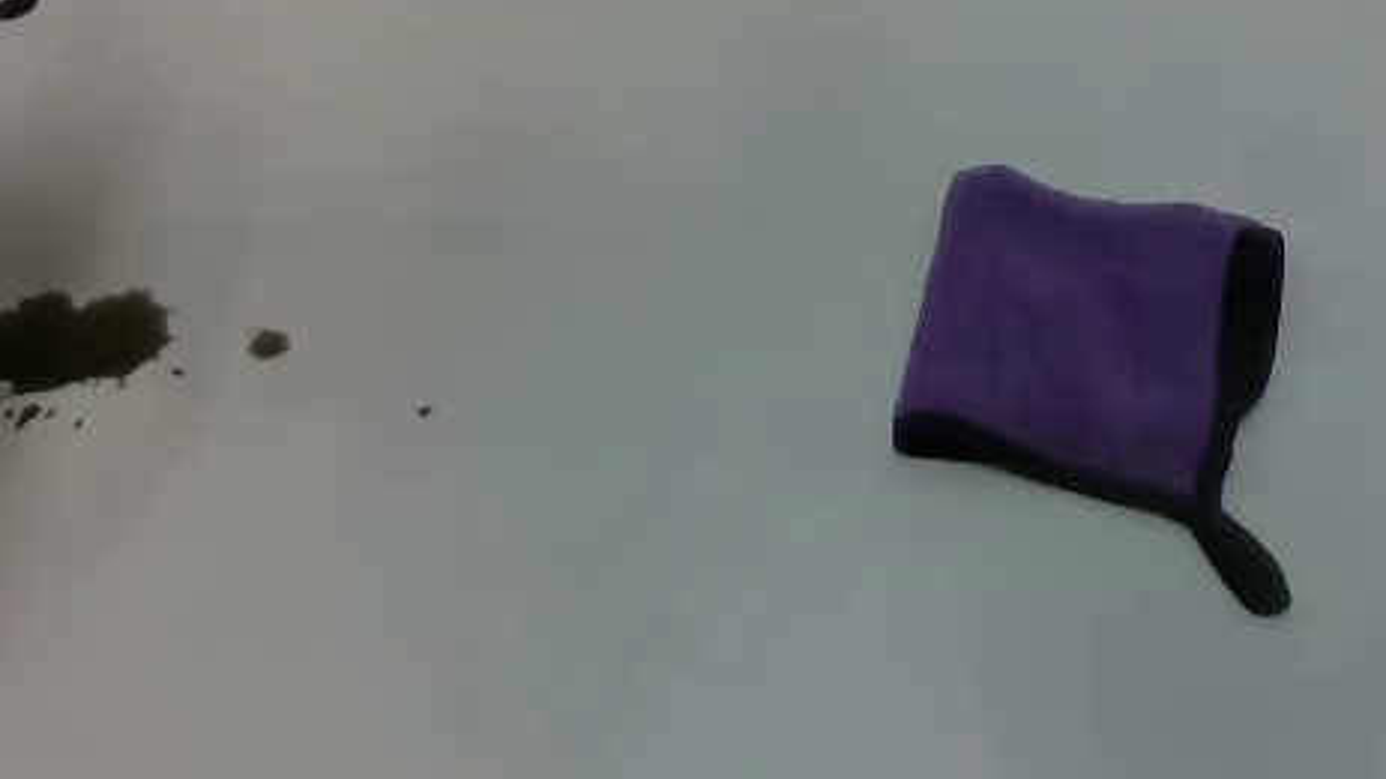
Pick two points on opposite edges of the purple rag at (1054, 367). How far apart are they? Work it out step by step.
Physical size ~ 11.0 cm
Opposite edges: (915, 334), (1247, 415)
Size in the image = sqrt((1247 - 915)**2 + (415 - 334)**2) = 342 px
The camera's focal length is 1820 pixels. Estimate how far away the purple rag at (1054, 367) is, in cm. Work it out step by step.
Depth = focal length * physical size / size in the image = 1820 * 11.0 / 342 = 58.5 cm
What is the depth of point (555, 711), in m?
0.54
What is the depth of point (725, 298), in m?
0.62
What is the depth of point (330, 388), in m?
0.60
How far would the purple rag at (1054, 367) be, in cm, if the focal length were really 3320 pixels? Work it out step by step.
Depth = focal length * physical size / size in the image = 3320 * 11.0 / 342 = 106.8 cm
